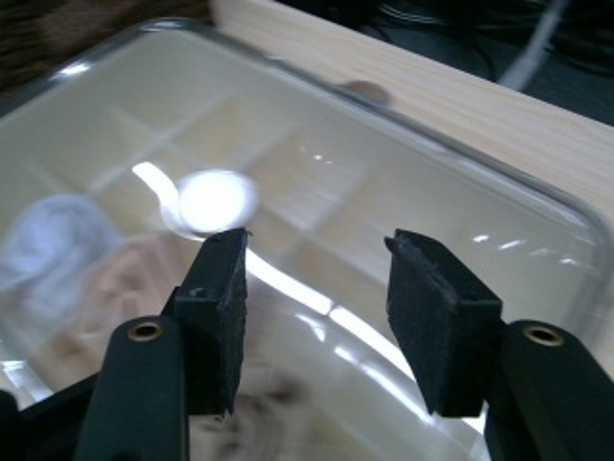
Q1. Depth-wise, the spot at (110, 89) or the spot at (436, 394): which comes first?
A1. The spot at (436, 394).

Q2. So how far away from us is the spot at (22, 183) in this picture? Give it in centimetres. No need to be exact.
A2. 25 centimeters.

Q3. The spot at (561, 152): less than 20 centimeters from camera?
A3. No.

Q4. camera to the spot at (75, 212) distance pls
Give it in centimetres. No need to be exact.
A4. 20 centimeters.

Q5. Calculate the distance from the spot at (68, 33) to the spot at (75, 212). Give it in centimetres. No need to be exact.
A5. 15 centimeters.

